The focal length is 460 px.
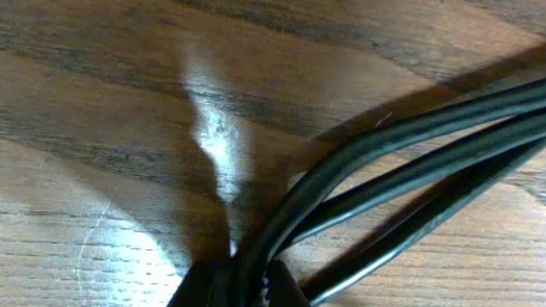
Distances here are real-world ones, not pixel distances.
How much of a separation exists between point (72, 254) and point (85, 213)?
0.01 meters

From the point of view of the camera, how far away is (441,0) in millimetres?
65

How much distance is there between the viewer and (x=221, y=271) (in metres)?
0.09

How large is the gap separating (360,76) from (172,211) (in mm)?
40

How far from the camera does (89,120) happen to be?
2.62 inches

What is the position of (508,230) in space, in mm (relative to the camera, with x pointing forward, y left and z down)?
(103, -50, 16)

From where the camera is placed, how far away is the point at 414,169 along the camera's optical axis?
0.278ft

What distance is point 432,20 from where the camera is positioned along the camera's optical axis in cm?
6.6

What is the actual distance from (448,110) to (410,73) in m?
0.01

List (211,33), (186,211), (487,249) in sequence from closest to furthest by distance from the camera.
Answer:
(211,33)
(186,211)
(487,249)

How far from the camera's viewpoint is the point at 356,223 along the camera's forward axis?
0.09m

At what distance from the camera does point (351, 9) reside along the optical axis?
6.3 cm

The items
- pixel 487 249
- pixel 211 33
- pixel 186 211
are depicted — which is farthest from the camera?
pixel 487 249

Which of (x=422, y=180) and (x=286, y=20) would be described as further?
(x=422, y=180)

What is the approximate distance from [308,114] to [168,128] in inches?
0.87

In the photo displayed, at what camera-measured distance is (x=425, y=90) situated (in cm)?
7.4

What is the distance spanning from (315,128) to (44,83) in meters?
0.04

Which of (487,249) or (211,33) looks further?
(487,249)

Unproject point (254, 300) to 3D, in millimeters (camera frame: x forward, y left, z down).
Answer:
(88, 4, 28)

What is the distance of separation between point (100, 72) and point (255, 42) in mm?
22

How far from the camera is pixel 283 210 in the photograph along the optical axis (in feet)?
0.27

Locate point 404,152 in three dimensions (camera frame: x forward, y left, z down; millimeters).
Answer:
(83, -23, 0)
